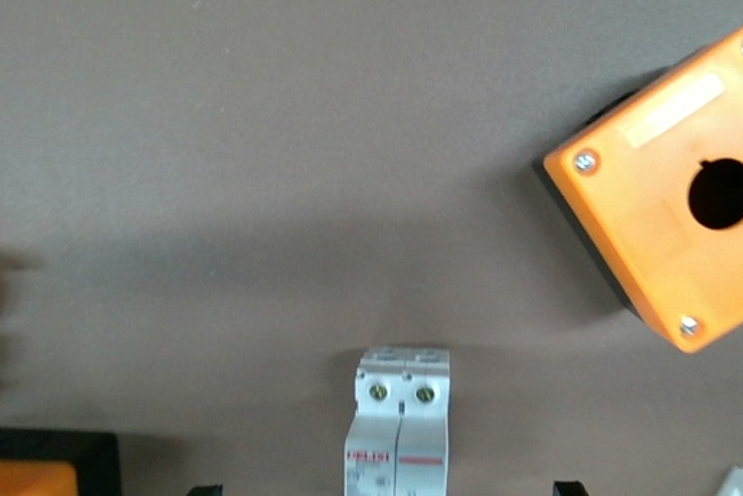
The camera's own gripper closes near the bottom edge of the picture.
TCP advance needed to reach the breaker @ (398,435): 0.037 m
